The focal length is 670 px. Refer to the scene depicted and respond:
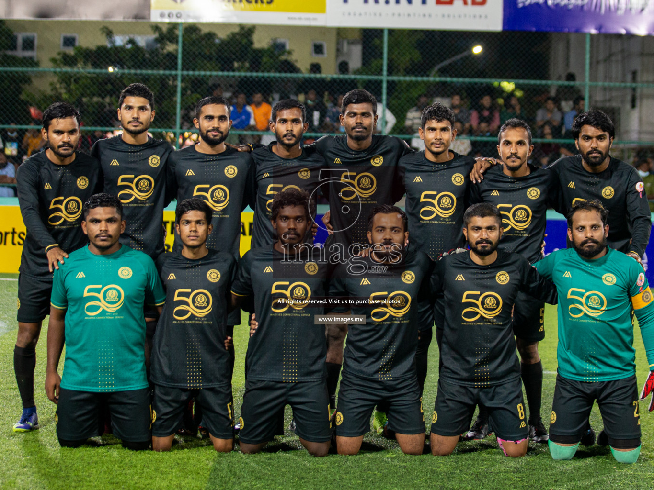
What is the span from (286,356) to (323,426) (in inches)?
17.6

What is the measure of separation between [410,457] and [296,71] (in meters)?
9.89

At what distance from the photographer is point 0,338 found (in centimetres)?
627

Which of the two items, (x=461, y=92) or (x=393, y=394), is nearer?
(x=393, y=394)

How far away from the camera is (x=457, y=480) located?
3.44 m

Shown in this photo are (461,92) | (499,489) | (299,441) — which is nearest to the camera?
(499,489)

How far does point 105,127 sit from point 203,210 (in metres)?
8.16

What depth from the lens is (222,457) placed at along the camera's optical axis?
148 inches

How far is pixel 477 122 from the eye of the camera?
11.4 m

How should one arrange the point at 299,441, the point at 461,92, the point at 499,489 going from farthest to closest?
the point at 461,92 → the point at 299,441 → the point at 499,489

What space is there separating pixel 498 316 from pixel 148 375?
209 centimetres

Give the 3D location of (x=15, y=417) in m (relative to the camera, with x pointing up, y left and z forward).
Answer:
(-1.11, 2.00, 4.34)

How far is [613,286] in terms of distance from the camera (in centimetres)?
383

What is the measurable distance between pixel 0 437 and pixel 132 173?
179 cm

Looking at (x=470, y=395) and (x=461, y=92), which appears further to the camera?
(x=461, y=92)

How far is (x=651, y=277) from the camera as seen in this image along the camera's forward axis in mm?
9529

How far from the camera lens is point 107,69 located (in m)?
11.5

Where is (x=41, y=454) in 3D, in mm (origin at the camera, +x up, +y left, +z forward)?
(-1163, 1577, 3729)

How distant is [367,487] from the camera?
3356mm

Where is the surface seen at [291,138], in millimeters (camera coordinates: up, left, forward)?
(707, 234, 4423)

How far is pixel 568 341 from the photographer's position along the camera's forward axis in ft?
12.8

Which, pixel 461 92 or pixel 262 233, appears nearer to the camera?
pixel 262 233

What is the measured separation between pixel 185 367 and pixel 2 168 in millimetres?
8410
